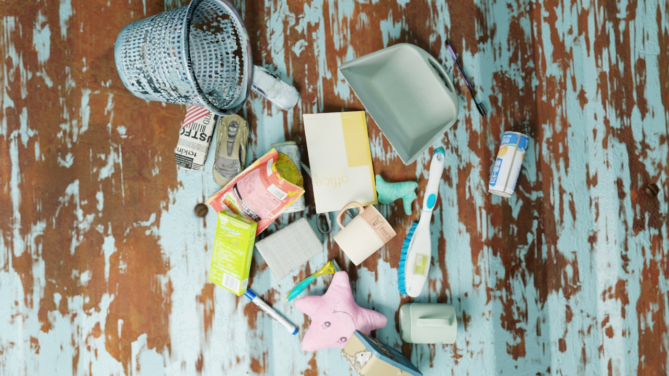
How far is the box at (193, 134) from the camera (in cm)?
99.8
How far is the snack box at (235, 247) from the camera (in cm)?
97.0
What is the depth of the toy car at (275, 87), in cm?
101.7
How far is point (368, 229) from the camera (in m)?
0.955
